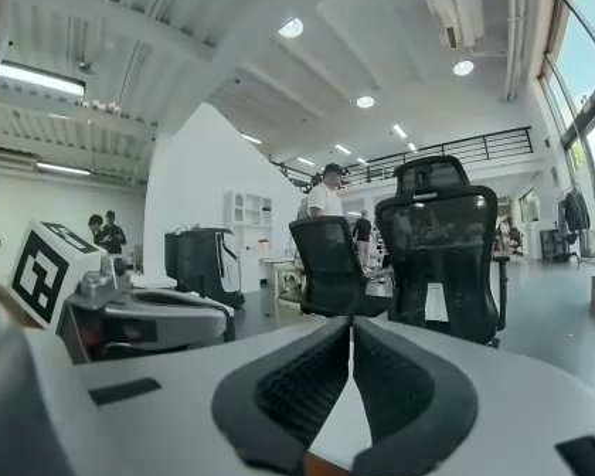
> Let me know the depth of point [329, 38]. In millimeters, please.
3676mm, roughly.
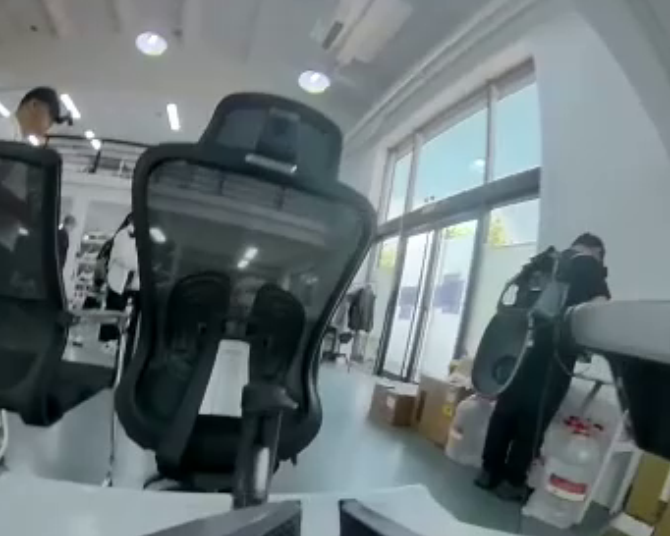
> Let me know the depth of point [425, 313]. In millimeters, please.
4141mm, roughly.
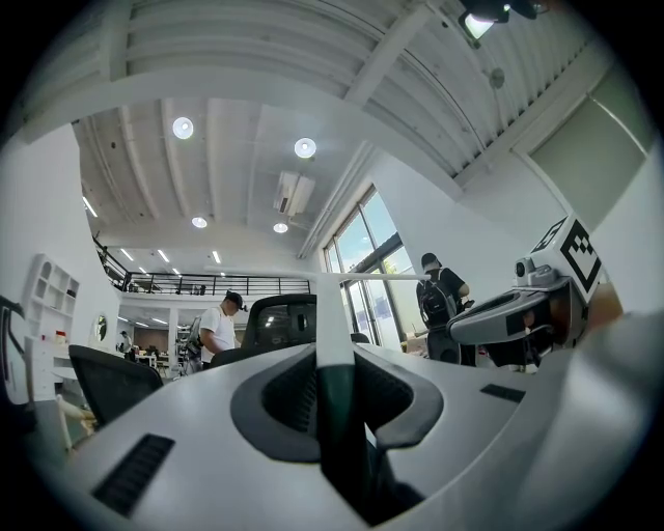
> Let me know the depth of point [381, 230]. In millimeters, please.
3761mm, roughly.
